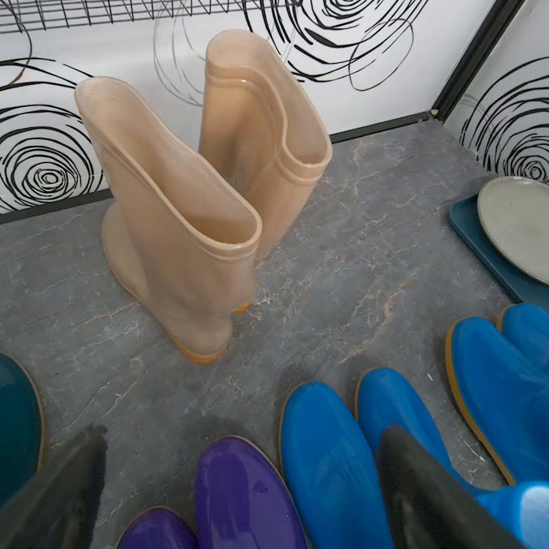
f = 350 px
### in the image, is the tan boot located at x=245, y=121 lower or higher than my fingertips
higher

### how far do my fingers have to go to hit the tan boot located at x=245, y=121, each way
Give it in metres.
0.001 m right / 0.034 m up / 0.244 m forward

